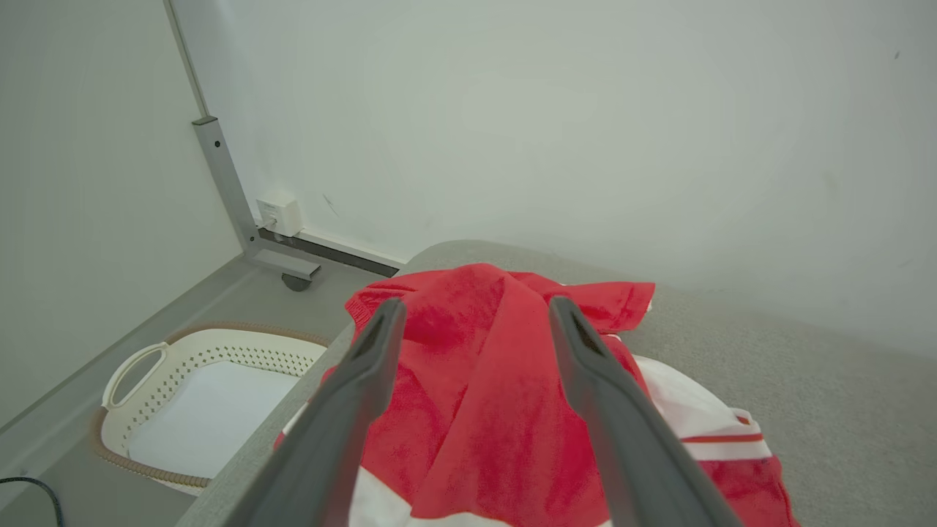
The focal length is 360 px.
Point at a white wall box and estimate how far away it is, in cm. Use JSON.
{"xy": [280, 212], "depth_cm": 86.6}
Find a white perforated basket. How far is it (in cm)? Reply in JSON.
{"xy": [198, 395], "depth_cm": 56.9}
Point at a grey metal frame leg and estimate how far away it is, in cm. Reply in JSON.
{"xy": [226, 190], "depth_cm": 73.7}
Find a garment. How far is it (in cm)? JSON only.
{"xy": [498, 380], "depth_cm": 16.8}
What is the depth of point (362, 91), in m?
0.648
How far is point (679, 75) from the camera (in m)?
0.474
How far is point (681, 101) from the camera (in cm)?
48.9
